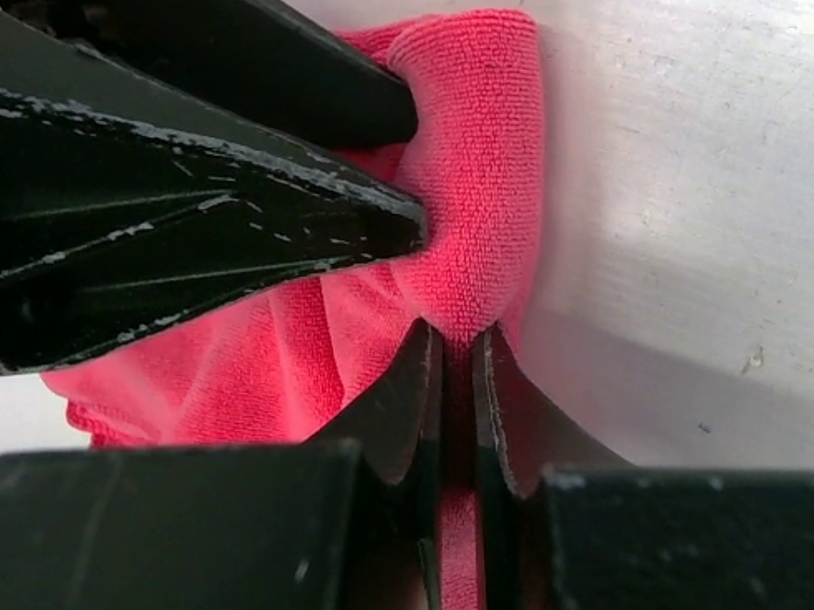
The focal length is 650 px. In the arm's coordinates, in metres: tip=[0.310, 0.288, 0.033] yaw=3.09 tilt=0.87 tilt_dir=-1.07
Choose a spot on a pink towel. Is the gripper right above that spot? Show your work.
Pink towel: at (262, 370)
Where the gripper would land: (507, 314)
Gap right in the image ≈ -0.068 m
Gap up in the image ≈ -0.021 m
Image right, in the arm's axes = (cos(yaw), sin(yaw)) = (cos(3.09), sin(3.09)) = (-0.999, 0.052)
Image up, in the arm's axes = (-sin(yaw), cos(yaw)) = (-0.052, -0.999)
Move = gap right × image right + gap up × image up = -0.068 × (-0.999, 0.052) + (-0.021) × (-0.052, -0.999) = (0.069, 0.017) m
Goal = tip + move = (0.310, 0.288) + (0.069, 0.017) = (0.379, 0.305) m
Length of the move = √(0.069² + 0.017²) = 0.071 m
Lined up (within 0.02 m)? 0.071 ≥ 0.02, so no
